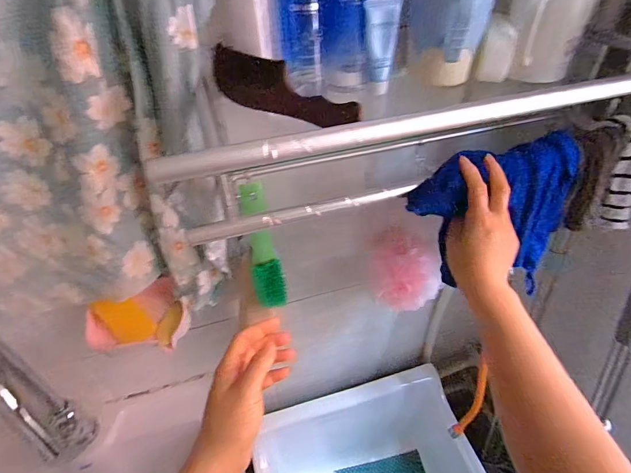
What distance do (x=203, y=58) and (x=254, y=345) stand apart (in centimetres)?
30.5

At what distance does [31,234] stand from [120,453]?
50.1 centimetres

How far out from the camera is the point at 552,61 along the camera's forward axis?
0.41 m

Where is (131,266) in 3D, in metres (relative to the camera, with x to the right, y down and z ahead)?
(-0.234, 0.039, 0.473)

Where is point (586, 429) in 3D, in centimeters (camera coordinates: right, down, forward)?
(23.8, 17.0, 31.6)

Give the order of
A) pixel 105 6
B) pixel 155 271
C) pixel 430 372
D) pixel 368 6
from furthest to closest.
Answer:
pixel 430 372
pixel 155 271
pixel 368 6
pixel 105 6

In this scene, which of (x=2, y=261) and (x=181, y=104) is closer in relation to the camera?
(x=181, y=104)

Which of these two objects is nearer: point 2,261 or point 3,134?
point 3,134

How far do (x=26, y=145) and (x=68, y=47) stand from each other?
0.415 feet

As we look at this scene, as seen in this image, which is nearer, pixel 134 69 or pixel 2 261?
pixel 134 69

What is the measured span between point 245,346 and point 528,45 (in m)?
0.42

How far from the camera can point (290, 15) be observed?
0.37 meters

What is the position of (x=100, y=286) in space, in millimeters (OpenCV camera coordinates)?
(-273, 64, 474)

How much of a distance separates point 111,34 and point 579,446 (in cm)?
55.3

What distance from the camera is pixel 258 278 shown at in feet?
1.63

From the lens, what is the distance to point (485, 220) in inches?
15.15

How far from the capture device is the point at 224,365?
1.127 feet

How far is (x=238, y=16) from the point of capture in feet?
1.20

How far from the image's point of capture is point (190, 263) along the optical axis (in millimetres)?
499

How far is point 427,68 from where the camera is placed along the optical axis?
42.1 centimetres

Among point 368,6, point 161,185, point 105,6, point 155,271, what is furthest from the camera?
point 155,271

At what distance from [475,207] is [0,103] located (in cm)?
47.9

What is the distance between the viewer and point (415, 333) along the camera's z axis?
94.6 centimetres
